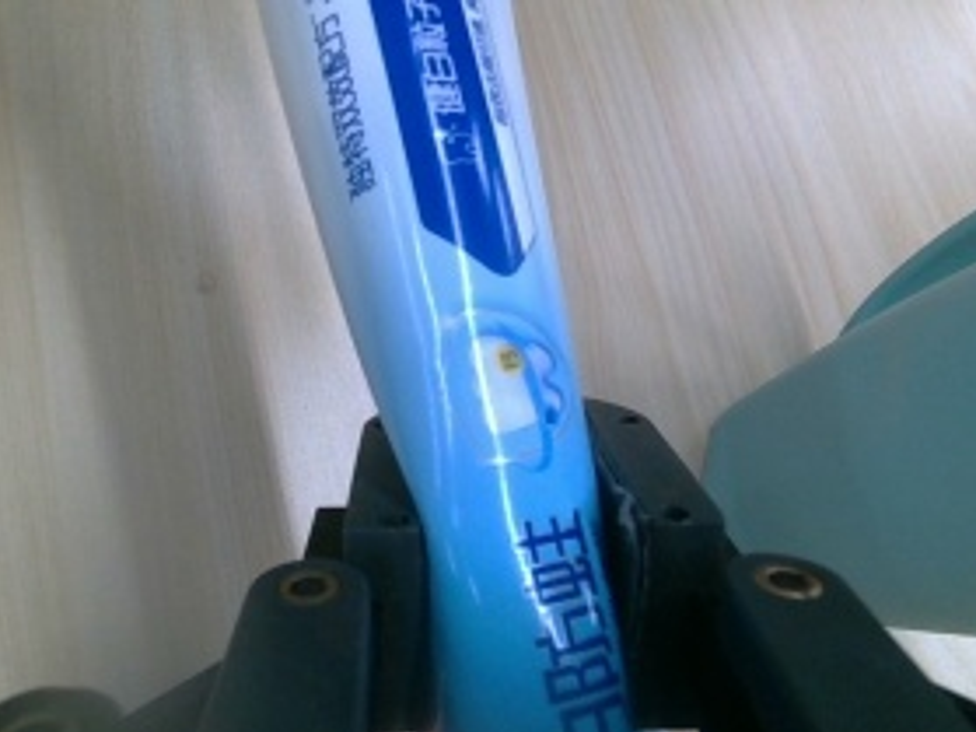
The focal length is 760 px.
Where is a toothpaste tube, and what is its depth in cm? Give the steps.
Location: (393, 68)
Endpoints: (388, 437), (579, 394)
Span in the image = √((579 - 388)² + (437 - 394)²) = 196 px
True span ≈ 2.1 cm
Distance from the camera = focal length · true span / span in the image = 760 · 2.1 / 196 = 8.1 cm
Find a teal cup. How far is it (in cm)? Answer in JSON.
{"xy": [946, 464], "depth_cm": 14.9}
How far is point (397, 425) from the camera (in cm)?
8.3
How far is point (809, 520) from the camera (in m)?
0.188
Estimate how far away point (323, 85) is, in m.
0.084
